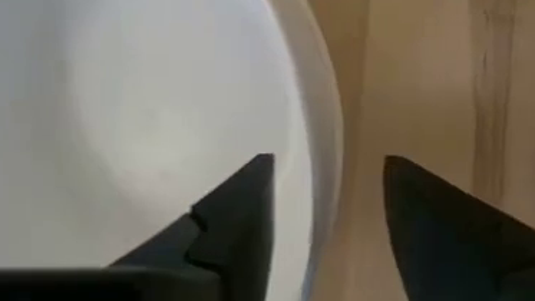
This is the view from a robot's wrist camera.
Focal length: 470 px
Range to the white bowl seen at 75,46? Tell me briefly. It's roughly 175 millimeters from the lens.
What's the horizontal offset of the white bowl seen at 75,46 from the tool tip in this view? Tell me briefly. Estimate: 91 millimeters left.
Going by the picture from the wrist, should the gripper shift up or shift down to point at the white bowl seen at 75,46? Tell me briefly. Up, toward the white bowl seen at 75,46.
